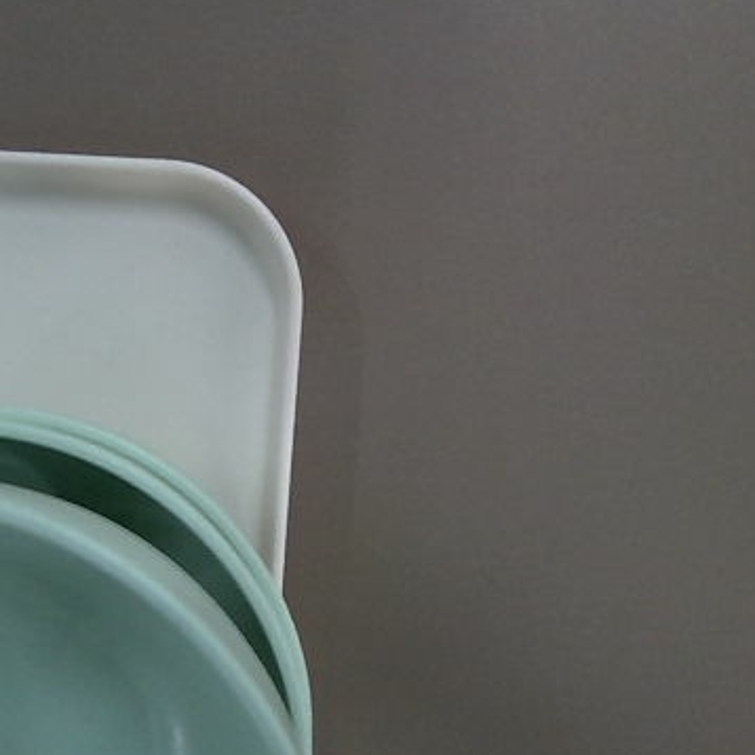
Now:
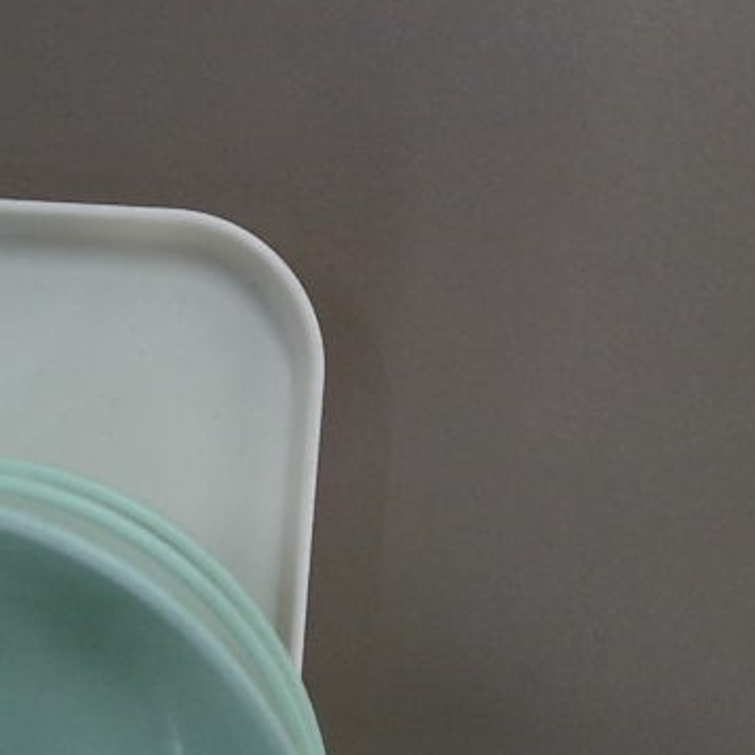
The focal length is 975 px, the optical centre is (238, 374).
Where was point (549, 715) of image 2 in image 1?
[506, 619]
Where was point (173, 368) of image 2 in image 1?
[167, 306]
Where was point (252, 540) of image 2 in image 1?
[238, 463]
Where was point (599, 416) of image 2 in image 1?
[549, 347]
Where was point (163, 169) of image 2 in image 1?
[157, 126]
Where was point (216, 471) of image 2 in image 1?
[205, 400]
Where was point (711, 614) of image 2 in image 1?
[650, 525]
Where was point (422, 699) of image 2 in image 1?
[392, 606]
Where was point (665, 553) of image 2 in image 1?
[608, 471]
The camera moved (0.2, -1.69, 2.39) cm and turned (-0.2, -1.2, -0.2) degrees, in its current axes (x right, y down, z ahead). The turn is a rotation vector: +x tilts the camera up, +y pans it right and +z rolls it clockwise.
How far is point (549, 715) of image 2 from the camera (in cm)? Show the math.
Same point in image 1: (506, 619)
Lens distortion: small
With the camera's turn undone = (506, 619) rotated by (0.2, 1.2, 0.2) degrees = (527, 618)
Parallax in y = 618 - 715 = -97 px
Pixels from centre = 618 - 374 = 244 px
Depth = (focal length * move down - pixels from centre * move ahead) / parallax = (975 * (-1.69) - 244 * 2.39) / (-97) = (-1647.75 - 583.16) / (-97) = -2230.91 / (-97) = 23.0 cm
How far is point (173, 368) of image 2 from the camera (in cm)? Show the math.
Same point in image 1: (167, 306)
Lens distortion: small
With the camera's turn undone = (167, 306) rotated by (0.2, 1.2, 0.2) degrees = (188, 302)
Parallax in y = 302 - 368 = -66 px
Pixels from centre = 302 - 374 = -72 px
Depth = (focal length * move down - pixels from centre * move ahead) / parallax = (975 * (-1.69) - (-72) * 2.39) / (-66) = (-1647.75 - (-172.08)) / (-66) = -1475.67 / (-66) = 22.4 cm
